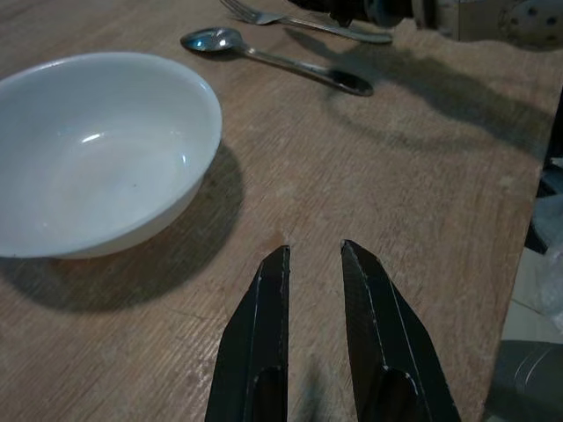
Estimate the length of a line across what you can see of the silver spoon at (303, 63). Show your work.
Real span ≈ 16.2 cm
Edges: (189, 33), (367, 81)
Span in pixels = √((367 - 189)² + (81 - 33)²) = 184 px
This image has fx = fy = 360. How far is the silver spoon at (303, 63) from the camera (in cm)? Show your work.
Distance = focal length · real span / span in pixels = 360 · 16.2 / 184 = 31.7 cm
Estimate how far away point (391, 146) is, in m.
0.251
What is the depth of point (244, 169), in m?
0.235
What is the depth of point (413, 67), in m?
0.308
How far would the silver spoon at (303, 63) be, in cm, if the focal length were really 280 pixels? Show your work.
Distance = focal length · real span / span in pixels = 280 · 16.2 / 184 = 24.7 cm
